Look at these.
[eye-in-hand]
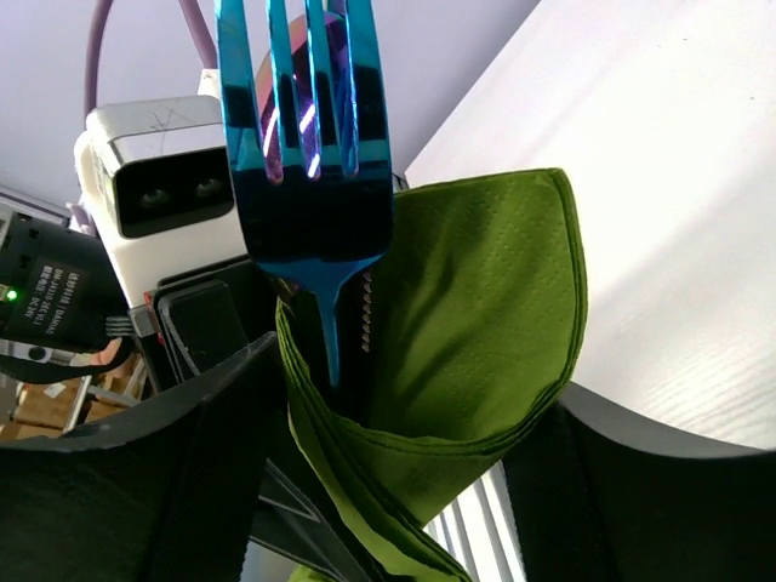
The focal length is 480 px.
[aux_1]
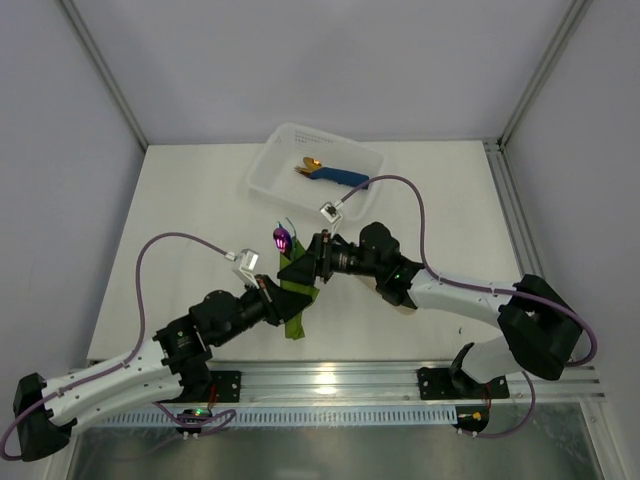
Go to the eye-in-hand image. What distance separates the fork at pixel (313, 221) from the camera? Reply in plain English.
Roughly 0.093 metres.
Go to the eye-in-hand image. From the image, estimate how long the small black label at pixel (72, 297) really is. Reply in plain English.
I make the small black label at pixel (72, 297) about 0.033 metres.
